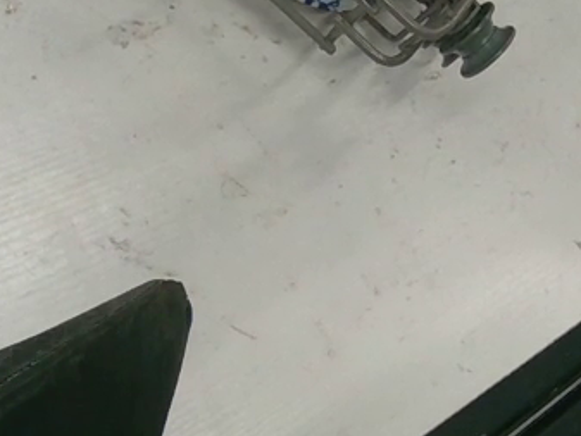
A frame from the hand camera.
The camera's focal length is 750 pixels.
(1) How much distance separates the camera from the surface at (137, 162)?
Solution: 335 mm.
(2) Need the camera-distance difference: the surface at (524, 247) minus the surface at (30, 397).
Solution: 288 mm.
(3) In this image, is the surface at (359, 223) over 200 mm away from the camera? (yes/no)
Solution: Yes.
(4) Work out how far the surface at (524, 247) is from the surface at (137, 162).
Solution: 201 mm.
